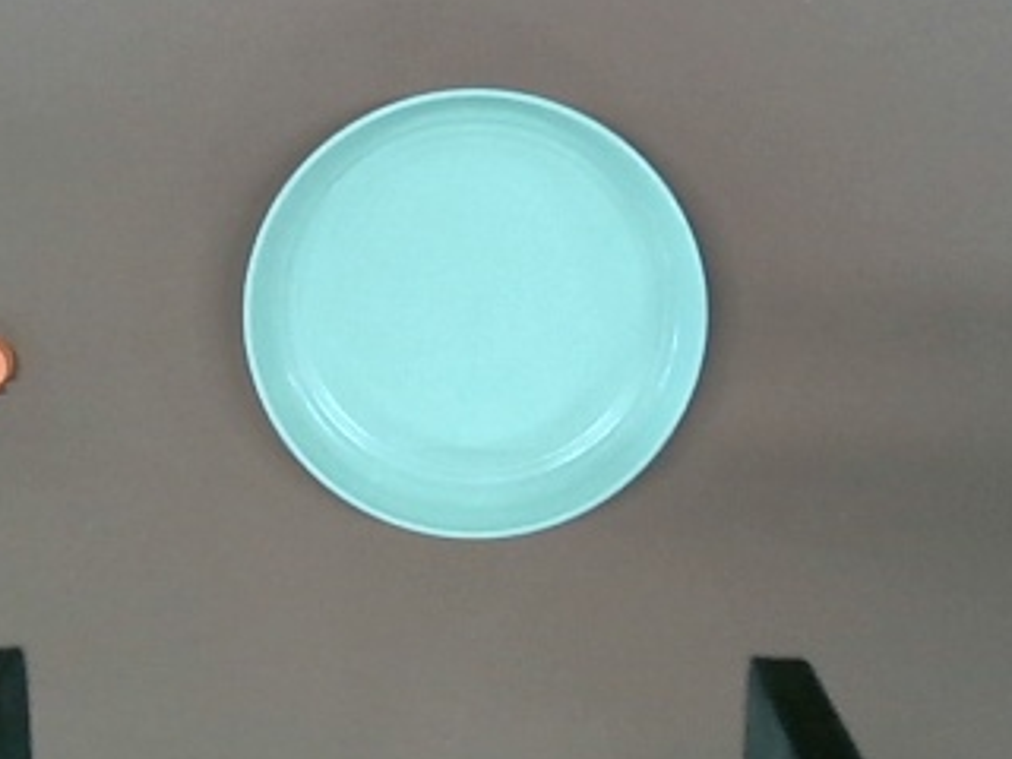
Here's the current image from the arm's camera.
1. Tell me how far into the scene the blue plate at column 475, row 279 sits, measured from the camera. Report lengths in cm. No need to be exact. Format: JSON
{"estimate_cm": 54}
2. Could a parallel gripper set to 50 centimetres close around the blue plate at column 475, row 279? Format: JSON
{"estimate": true}
